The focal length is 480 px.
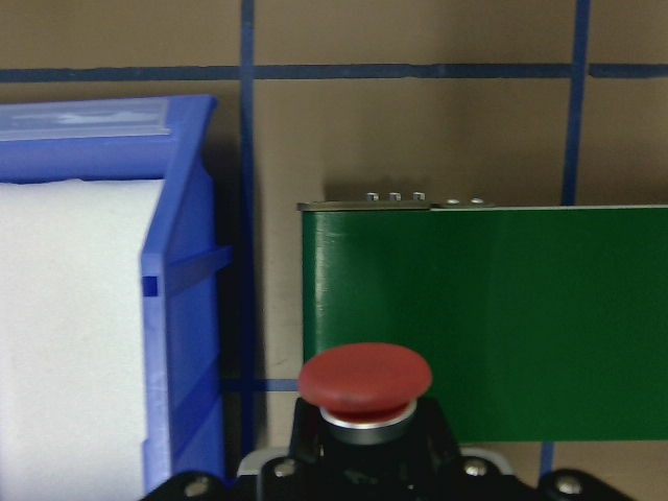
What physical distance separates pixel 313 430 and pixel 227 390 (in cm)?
27.3

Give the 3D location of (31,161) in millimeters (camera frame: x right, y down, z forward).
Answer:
(-200, -60, 317)

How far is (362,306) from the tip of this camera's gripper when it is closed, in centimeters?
14.9

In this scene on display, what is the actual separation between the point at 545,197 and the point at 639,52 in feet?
0.397

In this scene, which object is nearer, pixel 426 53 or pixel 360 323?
pixel 360 323

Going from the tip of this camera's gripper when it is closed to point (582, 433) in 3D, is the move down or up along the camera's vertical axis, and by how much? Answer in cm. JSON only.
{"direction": "down", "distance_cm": 6.0}

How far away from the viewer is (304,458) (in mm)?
118

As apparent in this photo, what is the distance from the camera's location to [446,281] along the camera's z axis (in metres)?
0.304

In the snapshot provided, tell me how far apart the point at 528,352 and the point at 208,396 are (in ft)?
0.727

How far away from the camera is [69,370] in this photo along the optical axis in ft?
1.166

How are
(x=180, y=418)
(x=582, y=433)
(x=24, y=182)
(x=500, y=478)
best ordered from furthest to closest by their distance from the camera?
1. (x=24, y=182)
2. (x=582, y=433)
3. (x=180, y=418)
4. (x=500, y=478)

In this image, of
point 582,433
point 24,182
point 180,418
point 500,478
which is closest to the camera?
point 500,478

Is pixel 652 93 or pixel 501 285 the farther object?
pixel 652 93

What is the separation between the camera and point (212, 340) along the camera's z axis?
357 mm

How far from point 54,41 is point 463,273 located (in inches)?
13.37

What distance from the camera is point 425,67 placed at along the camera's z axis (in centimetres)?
35.1

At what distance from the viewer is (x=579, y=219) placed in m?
0.296

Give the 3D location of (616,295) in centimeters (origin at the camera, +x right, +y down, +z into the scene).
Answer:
(17.5, 2.7, 30.2)

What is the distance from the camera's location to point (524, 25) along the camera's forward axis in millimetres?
346

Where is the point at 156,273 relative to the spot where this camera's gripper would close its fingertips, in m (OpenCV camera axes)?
(-0.100, -0.047, 0.075)

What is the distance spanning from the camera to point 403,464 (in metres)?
0.116

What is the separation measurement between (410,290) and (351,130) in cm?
13.1

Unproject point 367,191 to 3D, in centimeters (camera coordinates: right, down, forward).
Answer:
(2.3, -4.6, 36.4)

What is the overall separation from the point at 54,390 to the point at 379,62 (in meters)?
0.340

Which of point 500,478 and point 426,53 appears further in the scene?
point 426,53

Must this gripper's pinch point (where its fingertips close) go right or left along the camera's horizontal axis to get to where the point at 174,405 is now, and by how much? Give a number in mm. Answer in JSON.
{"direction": "left", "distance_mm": 105}

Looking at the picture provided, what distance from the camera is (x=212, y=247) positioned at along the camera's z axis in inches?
13.72
